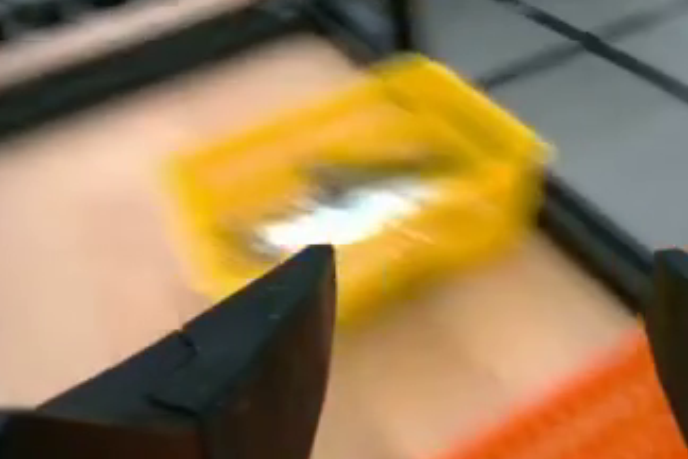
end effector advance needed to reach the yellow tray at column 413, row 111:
26.9 cm
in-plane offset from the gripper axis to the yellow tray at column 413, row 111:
left 1.5 cm, down 5.6 cm
